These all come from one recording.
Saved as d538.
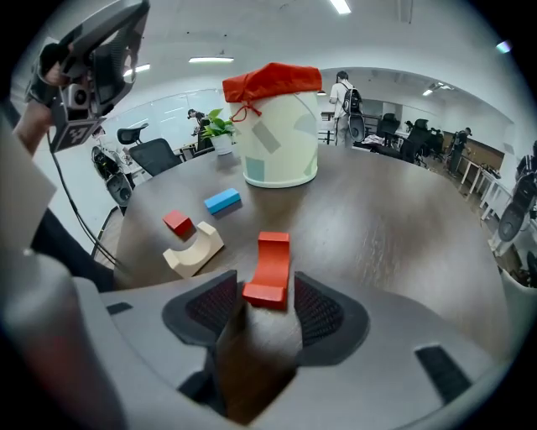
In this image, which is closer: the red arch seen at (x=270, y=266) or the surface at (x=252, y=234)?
the red arch seen at (x=270, y=266)
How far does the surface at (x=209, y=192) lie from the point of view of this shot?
0.27 m
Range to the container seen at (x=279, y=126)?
0.17 m
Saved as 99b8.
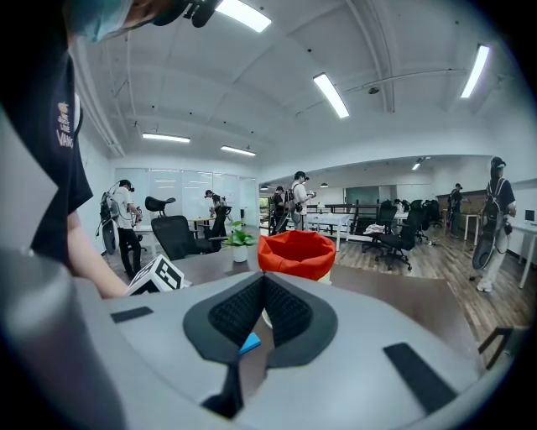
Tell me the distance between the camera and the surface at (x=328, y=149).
3.37 m
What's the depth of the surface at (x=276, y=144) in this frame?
4.79 m
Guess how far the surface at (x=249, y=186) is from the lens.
5.54 m
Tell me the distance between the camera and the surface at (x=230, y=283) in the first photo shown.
0.09 m
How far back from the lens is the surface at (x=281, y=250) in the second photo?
0.35 m
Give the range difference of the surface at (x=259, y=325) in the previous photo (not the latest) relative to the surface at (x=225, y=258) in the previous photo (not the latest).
-0.05 m
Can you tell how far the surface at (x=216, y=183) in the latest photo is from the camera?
4.56 m
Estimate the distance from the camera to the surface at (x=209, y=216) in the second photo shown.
4.34 m
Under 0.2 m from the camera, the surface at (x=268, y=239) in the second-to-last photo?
yes
